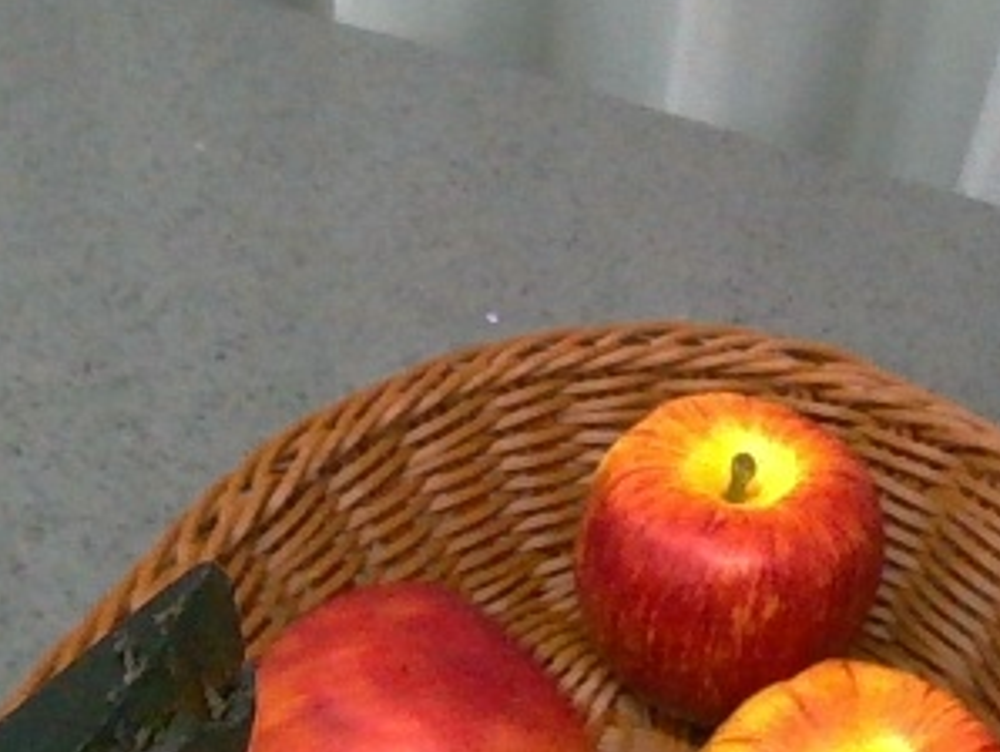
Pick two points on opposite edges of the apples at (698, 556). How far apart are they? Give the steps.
Real size: about 7.1 cm
Edge pixels: (589, 620), (863, 463)
Size in the image = sqrt((863 - 589)^2 + (620 - 463)^2) = 316 px
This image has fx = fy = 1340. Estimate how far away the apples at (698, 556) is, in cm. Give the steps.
Distance = focal length * real size / size in the image = 1340 * 7.1 / 316 = 30.1 cm
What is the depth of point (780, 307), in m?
0.496
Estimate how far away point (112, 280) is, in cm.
46.1
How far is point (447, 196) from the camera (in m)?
0.533
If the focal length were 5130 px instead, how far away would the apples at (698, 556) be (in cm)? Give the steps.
Distance = focal length * real size / size in the image = 5130 * 7.1 / 316 = 115.3 cm
